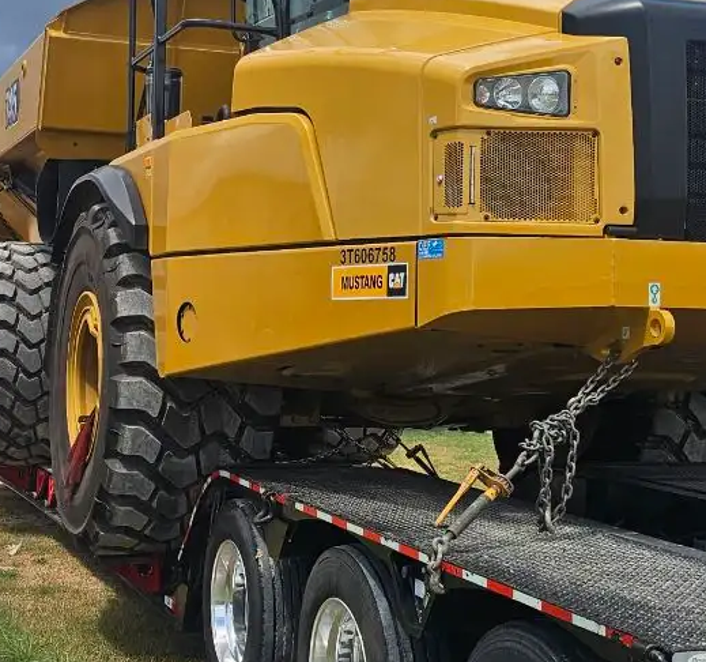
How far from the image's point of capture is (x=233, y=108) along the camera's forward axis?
229 inches

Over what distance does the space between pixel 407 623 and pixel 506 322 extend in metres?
1.04

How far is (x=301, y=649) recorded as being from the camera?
17.6ft

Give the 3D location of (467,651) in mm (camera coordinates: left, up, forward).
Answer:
(-372, -1039, 4606)

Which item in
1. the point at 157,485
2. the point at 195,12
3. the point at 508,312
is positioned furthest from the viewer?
the point at 195,12

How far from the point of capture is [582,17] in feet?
15.1

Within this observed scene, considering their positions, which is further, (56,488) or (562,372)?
(56,488)

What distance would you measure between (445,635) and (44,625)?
3247 mm

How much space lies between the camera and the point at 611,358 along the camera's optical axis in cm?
463

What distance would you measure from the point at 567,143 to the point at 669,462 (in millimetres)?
2712

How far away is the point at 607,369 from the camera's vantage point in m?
4.61

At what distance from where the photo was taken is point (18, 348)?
870cm

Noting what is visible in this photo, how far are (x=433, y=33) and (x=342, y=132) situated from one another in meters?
0.47

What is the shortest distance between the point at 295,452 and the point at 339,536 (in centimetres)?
187

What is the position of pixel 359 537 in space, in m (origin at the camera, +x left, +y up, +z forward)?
(-0.02, -0.72, 4.95)

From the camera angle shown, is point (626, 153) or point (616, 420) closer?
point (626, 153)

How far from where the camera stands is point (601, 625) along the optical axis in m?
3.41

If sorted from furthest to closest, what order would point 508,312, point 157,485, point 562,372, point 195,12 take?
point 195,12 > point 157,485 > point 562,372 > point 508,312

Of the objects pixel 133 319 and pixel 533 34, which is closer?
pixel 533 34

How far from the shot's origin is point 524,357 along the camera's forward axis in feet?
16.1

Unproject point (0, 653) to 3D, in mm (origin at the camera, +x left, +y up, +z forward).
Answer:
(1565, -1428, 6384)

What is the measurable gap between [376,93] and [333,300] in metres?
0.74

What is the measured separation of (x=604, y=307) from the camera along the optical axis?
436 cm
